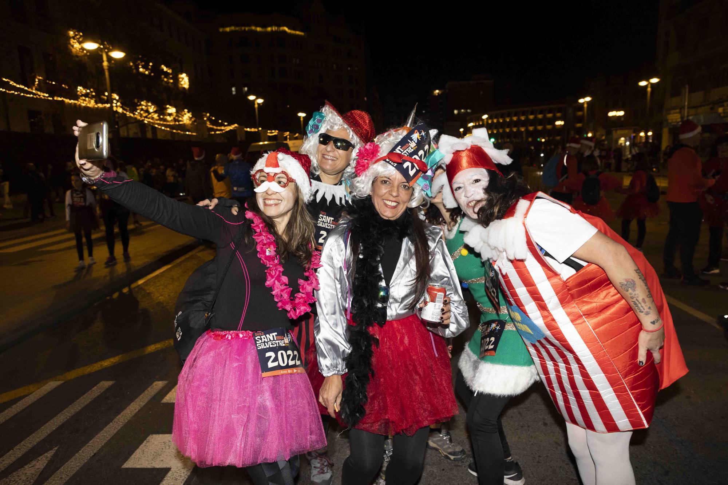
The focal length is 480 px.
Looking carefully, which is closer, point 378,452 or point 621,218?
point 378,452

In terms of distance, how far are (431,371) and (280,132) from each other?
50.9m

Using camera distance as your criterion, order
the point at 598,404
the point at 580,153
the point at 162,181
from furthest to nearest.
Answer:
the point at 162,181 → the point at 580,153 → the point at 598,404

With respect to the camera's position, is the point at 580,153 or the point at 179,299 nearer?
the point at 179,299

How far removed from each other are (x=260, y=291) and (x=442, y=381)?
3.42 ft

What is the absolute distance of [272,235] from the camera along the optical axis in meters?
2.52

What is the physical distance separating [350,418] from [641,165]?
25.0 ft

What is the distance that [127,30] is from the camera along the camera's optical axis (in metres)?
24.1

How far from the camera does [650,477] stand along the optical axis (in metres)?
2.90

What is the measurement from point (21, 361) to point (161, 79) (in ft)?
78.3

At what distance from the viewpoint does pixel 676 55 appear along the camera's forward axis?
38.3m

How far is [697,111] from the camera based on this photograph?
35.7 m

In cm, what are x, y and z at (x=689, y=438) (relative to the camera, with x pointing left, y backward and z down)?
(-223, -329, 134)

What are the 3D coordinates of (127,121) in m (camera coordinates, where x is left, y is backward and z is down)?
(13.86, -28.11, -7.08)

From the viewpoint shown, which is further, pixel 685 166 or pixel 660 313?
pixel 685 166

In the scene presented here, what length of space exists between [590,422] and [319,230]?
6.37 feet

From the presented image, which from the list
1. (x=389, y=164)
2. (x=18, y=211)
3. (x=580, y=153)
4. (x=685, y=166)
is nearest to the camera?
(x=389, y=164)

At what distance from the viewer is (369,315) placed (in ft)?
7.87

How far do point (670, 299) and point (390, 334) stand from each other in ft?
17.8

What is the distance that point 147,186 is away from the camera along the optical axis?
222 cm

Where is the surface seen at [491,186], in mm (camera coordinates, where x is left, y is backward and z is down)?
(-614, -2316, -269)

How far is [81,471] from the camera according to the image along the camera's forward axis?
316 cm

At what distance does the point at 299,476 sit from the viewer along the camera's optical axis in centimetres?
285
